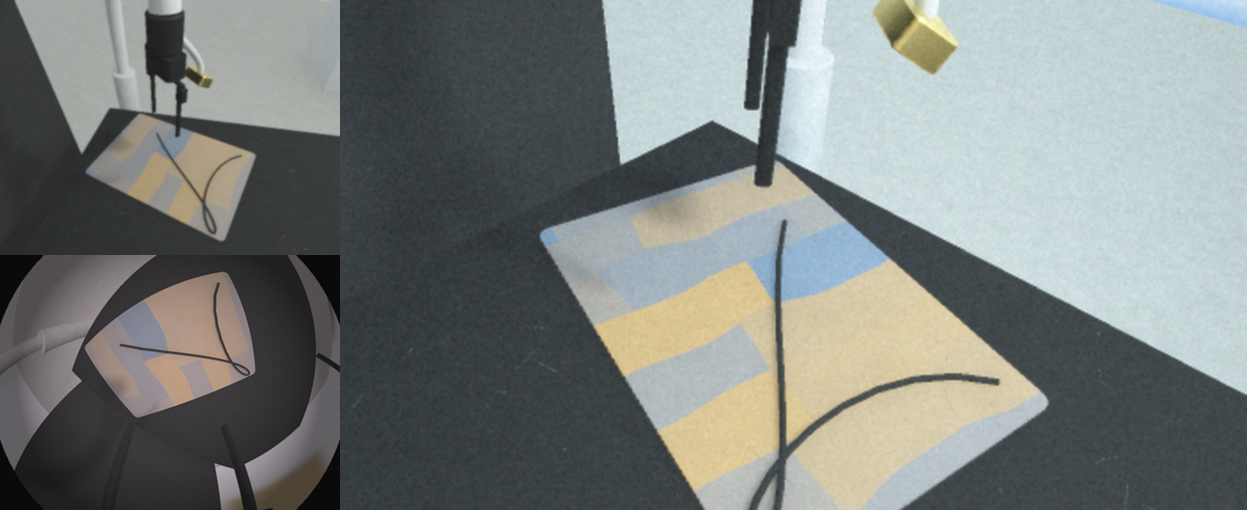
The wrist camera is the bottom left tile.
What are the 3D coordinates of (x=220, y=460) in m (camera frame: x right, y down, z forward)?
(0.335, 0.510, 0.558)

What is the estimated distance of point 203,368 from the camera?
0.806 ft

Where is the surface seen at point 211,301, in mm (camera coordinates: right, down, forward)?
(82, -162, 170)

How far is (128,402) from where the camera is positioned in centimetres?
30.4

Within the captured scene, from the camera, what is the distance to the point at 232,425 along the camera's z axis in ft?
1.175

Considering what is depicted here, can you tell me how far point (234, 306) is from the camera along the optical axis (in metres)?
0.168

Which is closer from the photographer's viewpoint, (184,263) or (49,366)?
(184,263)

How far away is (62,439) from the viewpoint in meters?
0.240

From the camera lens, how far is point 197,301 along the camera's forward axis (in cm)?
17.2

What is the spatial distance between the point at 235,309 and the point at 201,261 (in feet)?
0.430

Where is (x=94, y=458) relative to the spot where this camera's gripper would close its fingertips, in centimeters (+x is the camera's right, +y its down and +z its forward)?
(-31.4, 26.6, 20.4)

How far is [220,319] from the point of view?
188mm

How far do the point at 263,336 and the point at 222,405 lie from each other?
9.16 inches

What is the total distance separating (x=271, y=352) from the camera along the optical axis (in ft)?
0.697

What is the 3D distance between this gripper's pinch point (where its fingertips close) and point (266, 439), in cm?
81.4

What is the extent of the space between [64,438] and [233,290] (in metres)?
0.684

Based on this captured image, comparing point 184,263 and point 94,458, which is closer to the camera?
point 184,263

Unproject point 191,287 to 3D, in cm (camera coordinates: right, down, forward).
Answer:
(4.3, -18.5, 15.7)

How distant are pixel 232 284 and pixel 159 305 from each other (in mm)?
166

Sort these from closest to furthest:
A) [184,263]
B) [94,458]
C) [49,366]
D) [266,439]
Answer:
[184,263] < [94,458] < [266,439] < [49,366]

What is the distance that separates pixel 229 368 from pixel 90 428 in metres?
0.567

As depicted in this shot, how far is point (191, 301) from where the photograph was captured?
0.173 m

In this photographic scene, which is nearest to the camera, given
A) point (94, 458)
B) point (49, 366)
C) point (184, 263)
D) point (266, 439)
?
point (184, 263)

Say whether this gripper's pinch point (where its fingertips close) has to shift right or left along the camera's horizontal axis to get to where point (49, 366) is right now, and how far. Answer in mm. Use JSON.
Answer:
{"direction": "left", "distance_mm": 2305}

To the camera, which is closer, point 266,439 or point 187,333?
point 187,333

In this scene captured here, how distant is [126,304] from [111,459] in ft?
1.825

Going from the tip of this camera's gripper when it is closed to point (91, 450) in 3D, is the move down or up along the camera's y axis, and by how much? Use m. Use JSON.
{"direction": "down", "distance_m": 0.235}
